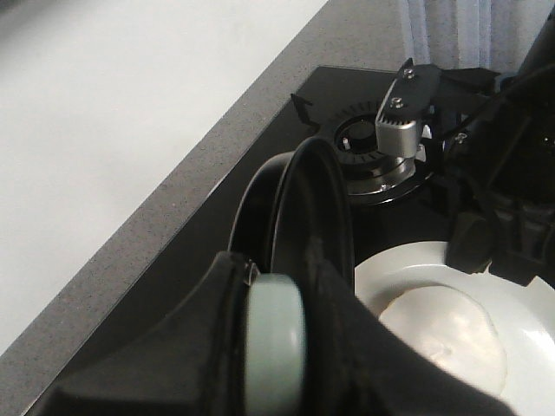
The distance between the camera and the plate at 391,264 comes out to 39.2 cm.
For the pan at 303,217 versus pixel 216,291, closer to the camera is pixel 216,291.
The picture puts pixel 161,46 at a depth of 58.0 cm.
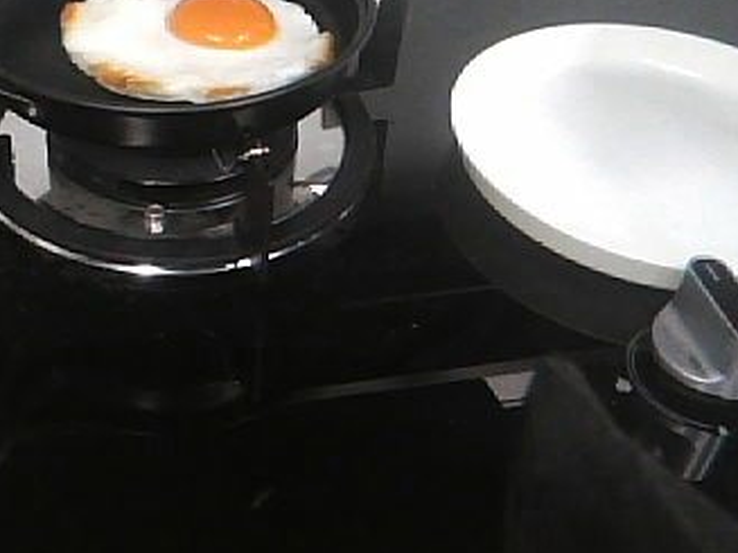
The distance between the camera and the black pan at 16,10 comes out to 44.4 cm.
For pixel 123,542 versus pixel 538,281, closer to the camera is pixel 123,542.
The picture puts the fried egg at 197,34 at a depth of 42.8 cm.
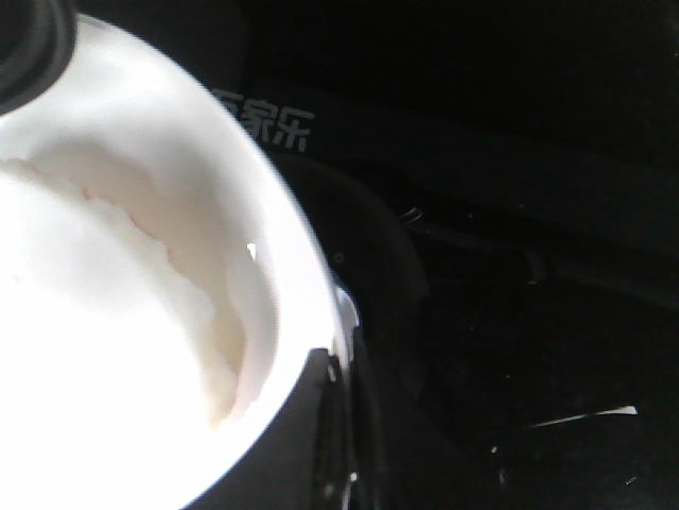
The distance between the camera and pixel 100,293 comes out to 12.9 cm.
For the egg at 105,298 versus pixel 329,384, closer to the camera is pixel 329,384.
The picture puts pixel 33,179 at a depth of 13.0 cm.
